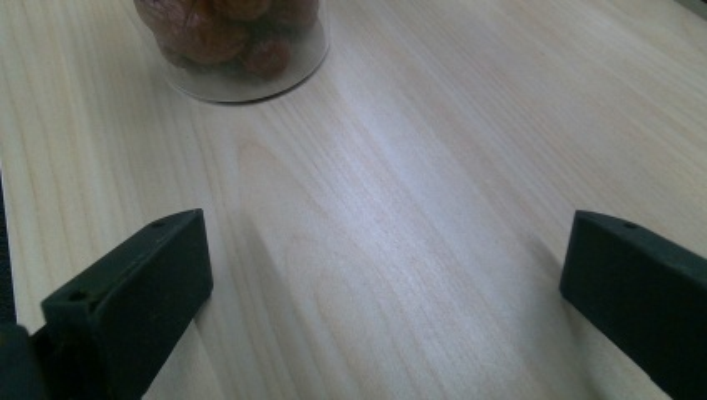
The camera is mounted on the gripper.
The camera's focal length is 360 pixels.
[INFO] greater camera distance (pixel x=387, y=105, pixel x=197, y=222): pixel x=387, y=105
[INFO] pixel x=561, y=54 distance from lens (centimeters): 14
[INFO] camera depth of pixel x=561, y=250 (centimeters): 10
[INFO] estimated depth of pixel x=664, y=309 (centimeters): 6
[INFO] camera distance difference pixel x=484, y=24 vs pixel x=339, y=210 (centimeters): 4
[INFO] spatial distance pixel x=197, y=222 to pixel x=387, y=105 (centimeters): 8
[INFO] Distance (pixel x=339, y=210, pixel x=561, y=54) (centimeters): 11
